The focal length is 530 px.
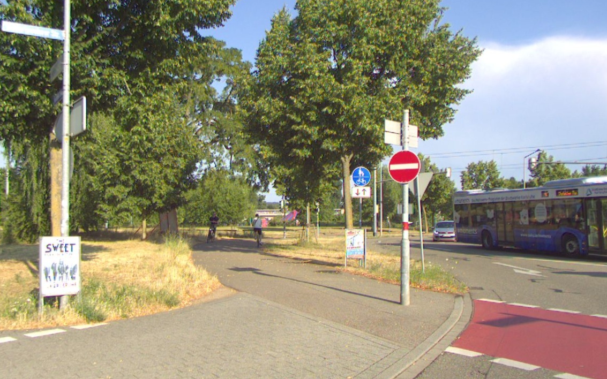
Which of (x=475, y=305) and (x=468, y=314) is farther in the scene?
(x=475, y=305)

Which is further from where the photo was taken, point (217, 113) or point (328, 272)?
point (217, 113)

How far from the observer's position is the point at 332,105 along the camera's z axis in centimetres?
1662

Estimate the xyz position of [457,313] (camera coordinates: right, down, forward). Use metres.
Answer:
(2.49, 1.97, 9.22)

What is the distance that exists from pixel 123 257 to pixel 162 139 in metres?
11.2

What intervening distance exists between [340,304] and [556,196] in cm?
1665

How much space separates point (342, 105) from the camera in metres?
16.6

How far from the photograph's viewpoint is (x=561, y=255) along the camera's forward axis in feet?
75.3

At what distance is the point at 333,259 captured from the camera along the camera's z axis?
19.3 meters

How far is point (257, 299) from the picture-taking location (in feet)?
32.6

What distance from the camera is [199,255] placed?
68.7 ft

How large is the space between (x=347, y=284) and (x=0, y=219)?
97.5 feet

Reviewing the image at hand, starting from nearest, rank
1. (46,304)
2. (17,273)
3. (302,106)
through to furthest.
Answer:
1. (46,304)
2. (17,273)
3. (302,106)

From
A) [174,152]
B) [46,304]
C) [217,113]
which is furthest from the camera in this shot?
[217,113]

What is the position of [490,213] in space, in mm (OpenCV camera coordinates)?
(9017, 1201, 28037)

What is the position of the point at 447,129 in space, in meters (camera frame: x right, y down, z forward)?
(4.59, -1.85, 18.54)

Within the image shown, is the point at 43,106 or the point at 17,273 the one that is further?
the point at 17,273

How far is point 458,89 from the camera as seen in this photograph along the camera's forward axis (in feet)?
59.6

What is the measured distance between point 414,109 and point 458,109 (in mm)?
1749

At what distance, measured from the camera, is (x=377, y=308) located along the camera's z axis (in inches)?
375

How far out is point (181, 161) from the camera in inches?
1118

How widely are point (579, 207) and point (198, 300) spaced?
17207mm

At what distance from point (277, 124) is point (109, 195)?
13152mm
